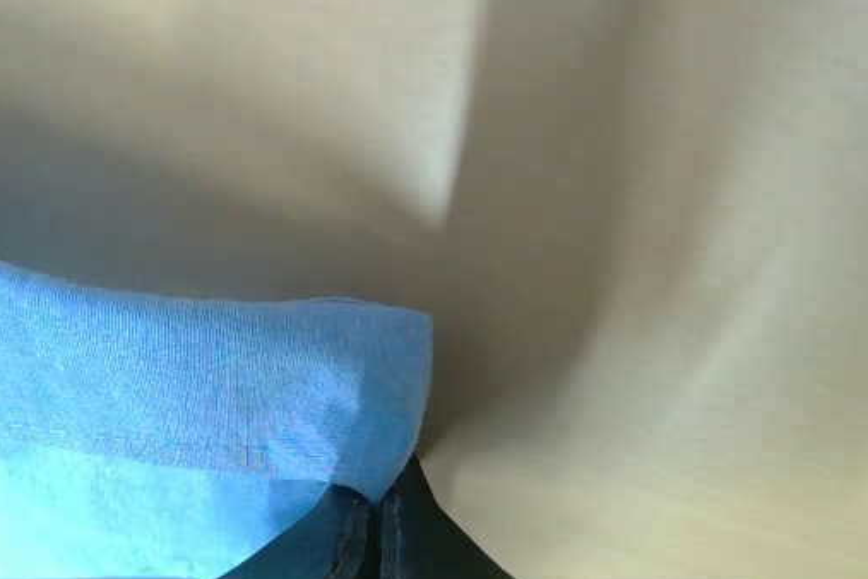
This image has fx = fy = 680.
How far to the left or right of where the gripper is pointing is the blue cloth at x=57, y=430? Left 6.4 cm.
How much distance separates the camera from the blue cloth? About 13.3 cm.
